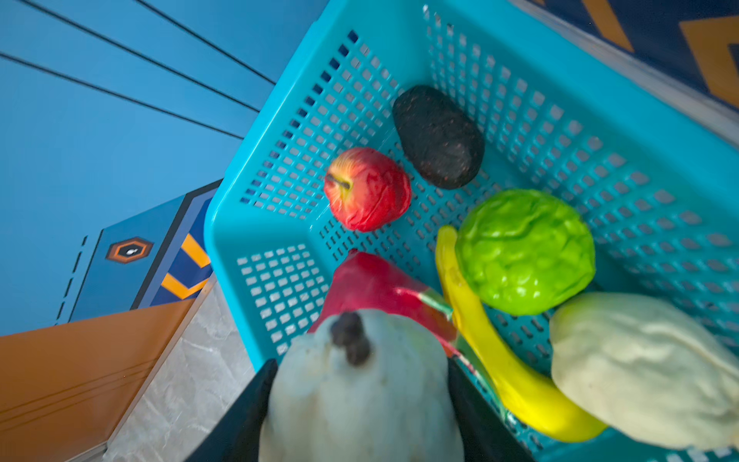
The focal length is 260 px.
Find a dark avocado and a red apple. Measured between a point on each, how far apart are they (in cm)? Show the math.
Dark avocado: at (438, 136), depth ~ 18.2 cm
Red apple: at (368, 189), depth ~ 19.6 cm
Gap in the image plane ~ 5.9 cm
Depth gap = 19.6 - 18.2 = 1.4 cm
Total distance = sqrt(gap in the image plane**2 + depth gap**2) = sqrt(5.9**2 + 1.4**2) = 6.1 cm
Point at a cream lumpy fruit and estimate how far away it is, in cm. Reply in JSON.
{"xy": [360, 399], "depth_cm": 6.6}
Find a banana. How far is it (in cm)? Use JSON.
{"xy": [499, 372], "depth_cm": 17.5}
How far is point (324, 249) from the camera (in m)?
0.30
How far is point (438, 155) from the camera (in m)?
0.18
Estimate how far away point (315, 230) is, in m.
0.31
